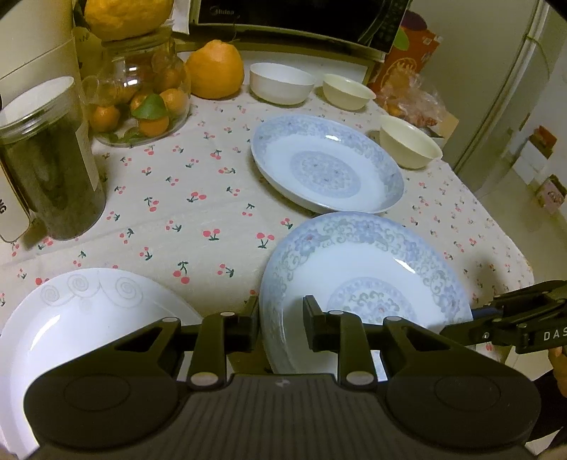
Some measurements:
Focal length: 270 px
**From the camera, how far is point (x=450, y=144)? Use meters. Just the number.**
0.735

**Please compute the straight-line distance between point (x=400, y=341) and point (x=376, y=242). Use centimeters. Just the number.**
14.2

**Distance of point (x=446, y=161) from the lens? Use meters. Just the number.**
0.772

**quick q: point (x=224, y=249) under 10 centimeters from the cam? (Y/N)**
N

